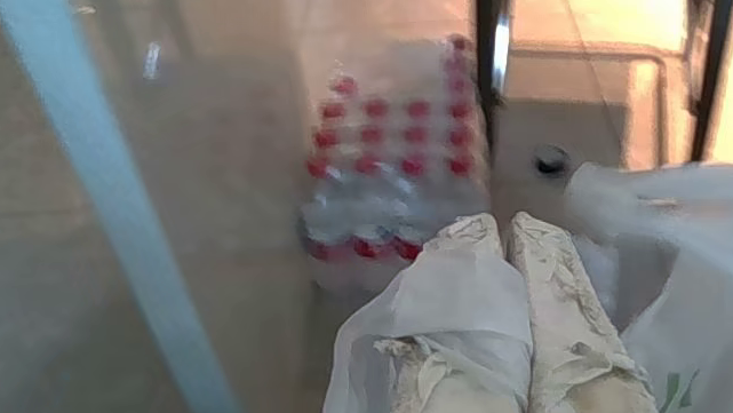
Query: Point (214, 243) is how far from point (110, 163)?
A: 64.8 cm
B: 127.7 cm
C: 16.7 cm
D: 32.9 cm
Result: C: 16.7 cm
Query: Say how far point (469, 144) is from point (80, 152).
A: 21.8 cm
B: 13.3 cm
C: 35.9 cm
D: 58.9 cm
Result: D: 58.9 cm
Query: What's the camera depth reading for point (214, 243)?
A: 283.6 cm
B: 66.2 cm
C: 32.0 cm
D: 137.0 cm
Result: B: 66.2 cm
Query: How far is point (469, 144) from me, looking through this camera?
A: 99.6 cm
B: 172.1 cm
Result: A: 99.6 cm
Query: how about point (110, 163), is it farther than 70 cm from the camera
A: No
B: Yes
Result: A: No
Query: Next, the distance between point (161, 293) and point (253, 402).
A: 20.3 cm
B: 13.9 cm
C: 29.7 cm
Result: A: 20.3 cm
